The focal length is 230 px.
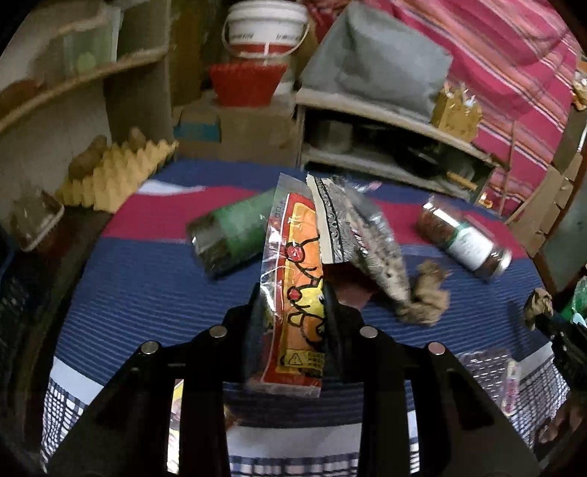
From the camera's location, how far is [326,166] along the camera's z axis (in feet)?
2.536

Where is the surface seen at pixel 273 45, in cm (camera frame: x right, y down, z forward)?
(-6.5, -64.0, 56.3)

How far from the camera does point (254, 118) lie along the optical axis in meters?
0.509

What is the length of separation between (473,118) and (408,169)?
1.081 feet

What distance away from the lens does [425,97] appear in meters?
0.544

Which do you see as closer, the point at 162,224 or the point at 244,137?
the point at 162,224

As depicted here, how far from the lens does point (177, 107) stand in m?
0.513

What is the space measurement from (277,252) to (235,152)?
52.2 cm

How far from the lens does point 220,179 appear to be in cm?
30.2

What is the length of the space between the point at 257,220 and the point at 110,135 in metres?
0.720

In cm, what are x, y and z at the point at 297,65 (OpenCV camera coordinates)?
(1.4, -64.9, 68.2)

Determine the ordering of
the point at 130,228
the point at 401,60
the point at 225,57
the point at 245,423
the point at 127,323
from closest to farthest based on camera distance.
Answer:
the point at 245,423 < the point at 127,323 < the point at 130,228 < the point at 401,60 < the point at 225,57

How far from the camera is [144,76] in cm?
39.6

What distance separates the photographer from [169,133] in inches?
20.66

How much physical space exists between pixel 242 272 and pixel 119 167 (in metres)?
0.488

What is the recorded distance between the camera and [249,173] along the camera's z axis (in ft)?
1.060

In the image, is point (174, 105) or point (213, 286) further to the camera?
point (174, 105)

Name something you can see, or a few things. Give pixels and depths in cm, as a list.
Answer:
- striped cloth (144, 279): 19.5 cm
- orange snack wrapper (298, 290): 10.9 cm
